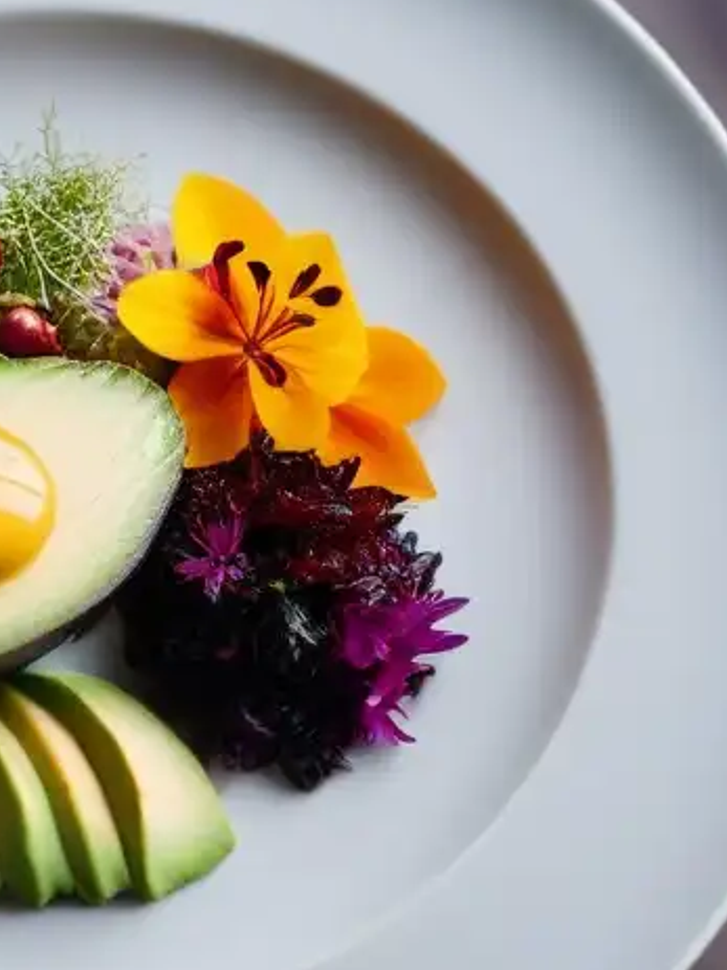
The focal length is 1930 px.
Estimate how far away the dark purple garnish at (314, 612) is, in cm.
33.0
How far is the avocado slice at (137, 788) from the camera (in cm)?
32.4
